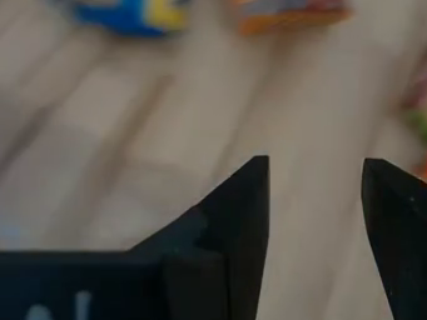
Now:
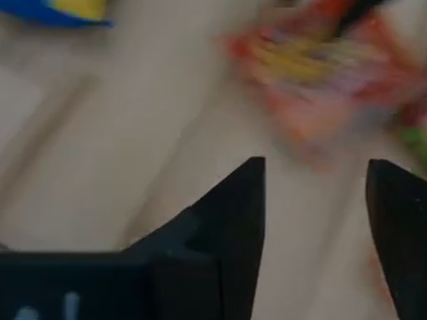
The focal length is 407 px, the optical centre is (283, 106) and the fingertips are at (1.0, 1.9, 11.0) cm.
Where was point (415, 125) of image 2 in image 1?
[412, 107]
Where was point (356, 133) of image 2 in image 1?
[369, 115]
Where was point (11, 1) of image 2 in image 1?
[113, 19]
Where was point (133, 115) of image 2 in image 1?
[200, 105]
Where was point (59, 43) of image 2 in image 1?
[142, 50]
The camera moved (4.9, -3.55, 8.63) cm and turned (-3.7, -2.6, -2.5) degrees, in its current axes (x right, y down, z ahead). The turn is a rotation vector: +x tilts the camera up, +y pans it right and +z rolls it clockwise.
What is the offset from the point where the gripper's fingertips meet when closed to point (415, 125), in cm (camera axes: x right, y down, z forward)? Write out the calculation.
Same point in image 1: (412, 107)
Lens distortion: small
With the camera's turn undone = (412, 107) rotated by (3.7, 2.6, 2.5) degrees = (433, 87)
Shift in y = 87 - 125 = -38 px
Pixels from centre = 87 - 106 = -19 px
Depth = (focal length * move down - pixels from centre * move ahead) / shift = (407 * (-3.55) - (-19) * 8.63) / (-38) = (-1444.85 - (-163.97)) / (-38) = -1280.88 / (-38) = 33.7 cm
Right of the camera = (x - centre x) * depth / focal length = (415 - 283) * 33.7 / 407 = 10.9 cm
Down from the camera = (y - centre y) * depth / focal length = (125 - 106) * 33.7 / 407 = 1.6 cm
Offset = (right, down, depth) - fingertips = (10.9, 1.6, 33.7) - (1.0, 1.9, 11.0) = (9.9, -0.3, 22.7) cm
Would the fingertips close on that exact spot? no
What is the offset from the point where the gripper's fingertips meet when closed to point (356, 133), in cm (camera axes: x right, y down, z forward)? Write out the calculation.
Same point in image 1: (369, 115)
Lens distortion: small
With the camera's turn undone = (369, 115) rotated by (3.7, 2.6, 2.5) degrees = (389, 93)
Shift in y = 93 - 133 = -40 px
Pixels from centre = 93 - 106 = -13 px
Depth = (focal length * move down - pixels from centre * move ahead) / shift = (407 * (-3.55) - (-13) * 8.63) / (-40) = (-1444.85 - (-112.19)) / (-40) = -1332.66 / (-40) = 33.3 cm
Right of the camera = (x - centre x) * depth / focal length = (356 - 283) * 33.3 / 407 = 6.0 cm
Down from the camera = (y - centre y) * depth / focal length = (133 - 106) * 33.3 / 407 = 2.2 cm
Offset = (right, down, depth) - fingertips = (6.0, 2.2, 33.3) - (1.0, 1.9, 11.0) = (5.0, 0.3, 22.3) cm
Would the fingertips close on that exact spot? no
